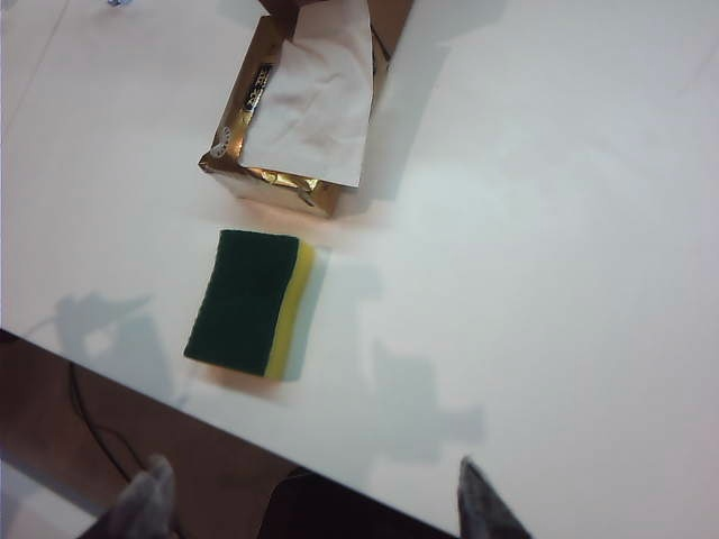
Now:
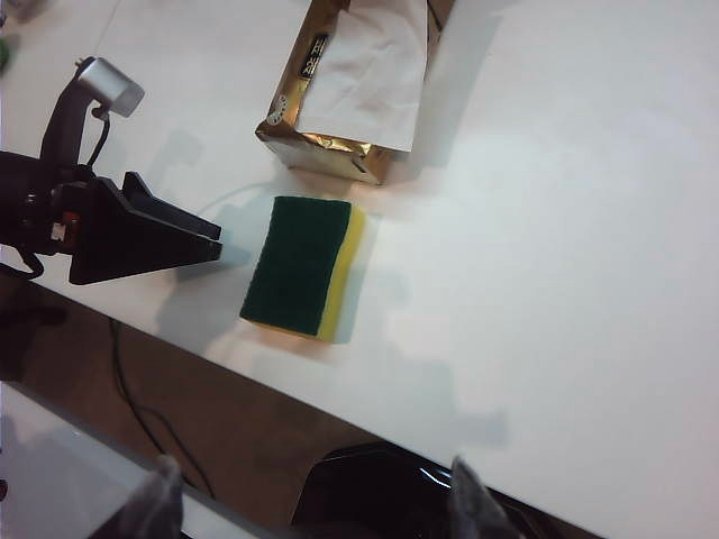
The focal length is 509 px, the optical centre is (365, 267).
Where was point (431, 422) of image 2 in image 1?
[382, 465]
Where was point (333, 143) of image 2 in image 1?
[278, 178]
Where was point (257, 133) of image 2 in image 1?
[201, 164]
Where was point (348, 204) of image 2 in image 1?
[296, 240]
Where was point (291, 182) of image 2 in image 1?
[238, 213]
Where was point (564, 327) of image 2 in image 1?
[511, 365]
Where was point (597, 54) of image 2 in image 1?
[540, 89]
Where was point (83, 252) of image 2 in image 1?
moved
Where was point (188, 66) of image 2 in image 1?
[132, 88]
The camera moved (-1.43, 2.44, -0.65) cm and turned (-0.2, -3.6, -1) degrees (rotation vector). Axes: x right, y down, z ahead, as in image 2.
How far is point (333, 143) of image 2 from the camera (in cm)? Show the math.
Same point in image 1: (278, 178)
Lens distortion: small
Without the rotation = (278, 178) rotated by (0.2, 3.6, 1) degrees = (312, 176)
Parallax in y = 176 - 143 = 33 px
Pixels from centre = 176 - 267 = -91 px
Depth = (focal length * move down - pixels from centre * move ahead) / parallax = (509 * 2.44 - (-91) * (-0.65)) / 33 = (1241.96 - 59.15) / 33 = 1182.81 / 33 = 35.8 cm
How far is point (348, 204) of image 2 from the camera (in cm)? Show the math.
Same point in image 1: (296, 240)
Lens distortion: small
Without the rotation = (296, 240) rotated by (0.2, 3.6, 1) degrees = (329, 237)
Parallax in y = 237 - 204 = 33 px
Pixels from centre = 237 - 267 = -30 px
Depth = (focal length * move down - pixels from centre * move ahead) / parallax = (509 * 2.44 - (-30) * (-0.65)) / 33 = (1241.96 - 19.5) / 33 = 1222.46 / 33 = 37.0 cm
